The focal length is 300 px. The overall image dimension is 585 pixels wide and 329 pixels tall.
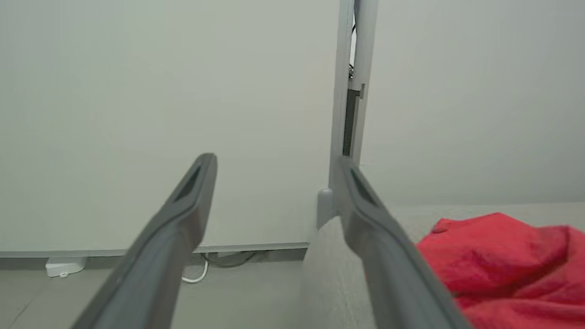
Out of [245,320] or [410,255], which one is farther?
[245,320]

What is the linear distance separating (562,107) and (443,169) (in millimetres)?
321

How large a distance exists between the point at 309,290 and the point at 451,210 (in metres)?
0.250

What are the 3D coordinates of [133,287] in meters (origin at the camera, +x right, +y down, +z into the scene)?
(-0.033, 0.026, 0.061)

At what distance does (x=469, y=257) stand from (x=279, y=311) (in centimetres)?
56.9

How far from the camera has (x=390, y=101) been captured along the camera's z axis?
0.679m

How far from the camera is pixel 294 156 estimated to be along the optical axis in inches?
28.07

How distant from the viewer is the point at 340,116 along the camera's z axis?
68.5 centimetres

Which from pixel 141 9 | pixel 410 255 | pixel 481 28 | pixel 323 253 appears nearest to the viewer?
pixel 410 255

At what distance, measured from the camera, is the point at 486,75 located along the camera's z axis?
2.211ft

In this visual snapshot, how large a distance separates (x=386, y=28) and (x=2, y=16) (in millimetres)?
780

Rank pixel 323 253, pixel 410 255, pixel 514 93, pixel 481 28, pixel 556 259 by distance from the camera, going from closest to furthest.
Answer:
1. pixel 410 255
2. pixel 556 259
3. pixel 323 253
4. pixel 481 28
5. pixel 514 93

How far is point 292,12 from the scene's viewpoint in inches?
22.92

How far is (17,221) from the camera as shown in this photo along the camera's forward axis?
0.706 meters

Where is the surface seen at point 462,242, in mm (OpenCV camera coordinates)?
(143, 66, 258)

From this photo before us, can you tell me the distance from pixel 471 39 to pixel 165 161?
736 mm

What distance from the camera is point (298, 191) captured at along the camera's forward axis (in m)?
0.755

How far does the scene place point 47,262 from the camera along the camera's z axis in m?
0.818

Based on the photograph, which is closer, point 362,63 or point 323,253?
point 323,253

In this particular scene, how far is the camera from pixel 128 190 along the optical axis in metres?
0.702

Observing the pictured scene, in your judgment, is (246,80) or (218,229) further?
(218,229)

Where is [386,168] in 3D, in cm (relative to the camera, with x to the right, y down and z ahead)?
(23.3, 0.9, 75.2)

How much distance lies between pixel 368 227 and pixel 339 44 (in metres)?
0.611
